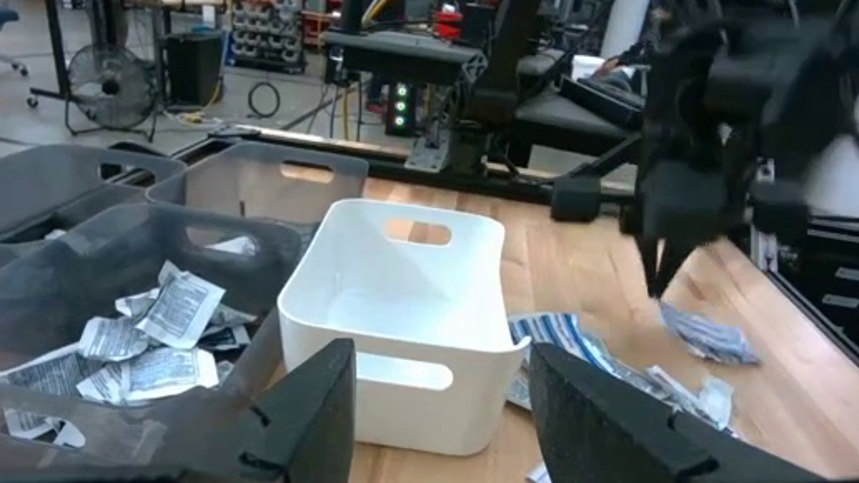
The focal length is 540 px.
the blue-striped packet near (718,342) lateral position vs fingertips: 26.3 cm to the right
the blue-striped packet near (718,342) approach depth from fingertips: 31.6 cm
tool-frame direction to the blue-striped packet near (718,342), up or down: down
